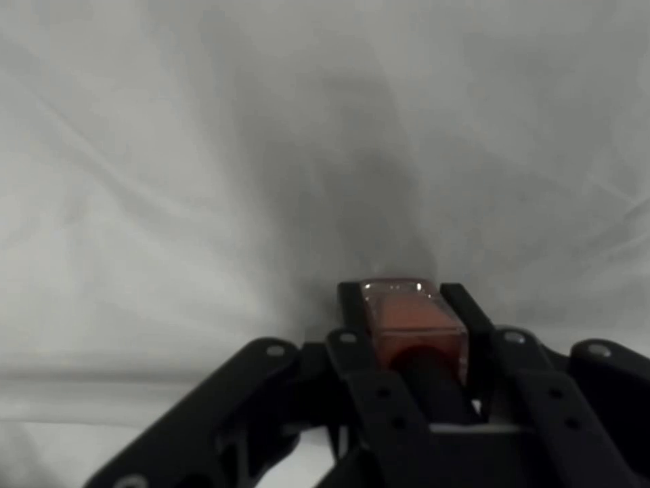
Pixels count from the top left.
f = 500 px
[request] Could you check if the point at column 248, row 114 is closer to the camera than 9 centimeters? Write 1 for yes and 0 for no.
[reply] 0
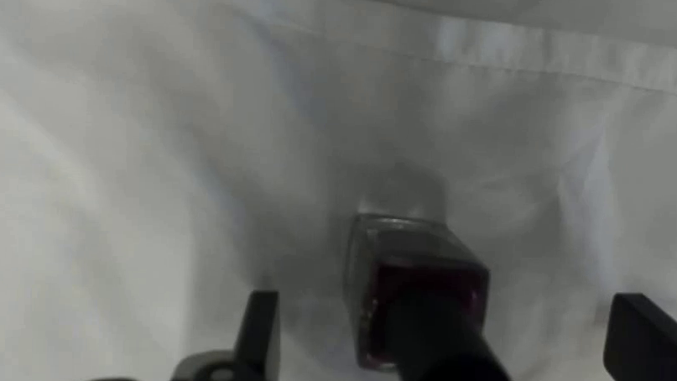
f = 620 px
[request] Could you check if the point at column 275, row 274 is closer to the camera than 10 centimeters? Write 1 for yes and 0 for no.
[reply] 0
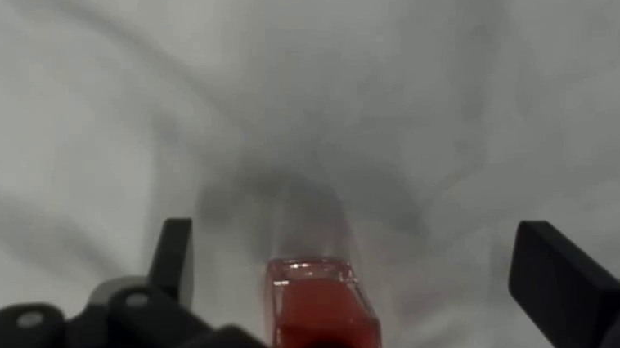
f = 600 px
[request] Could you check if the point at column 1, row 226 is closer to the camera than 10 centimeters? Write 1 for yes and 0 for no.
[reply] 0
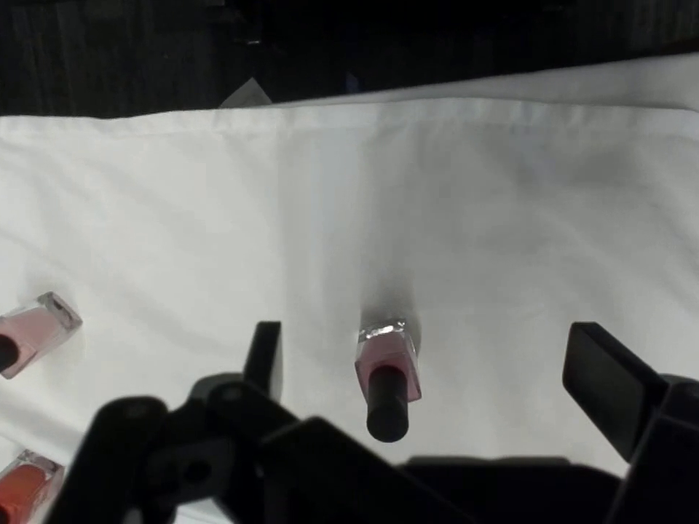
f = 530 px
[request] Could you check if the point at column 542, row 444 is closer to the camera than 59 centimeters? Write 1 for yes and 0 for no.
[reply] 1
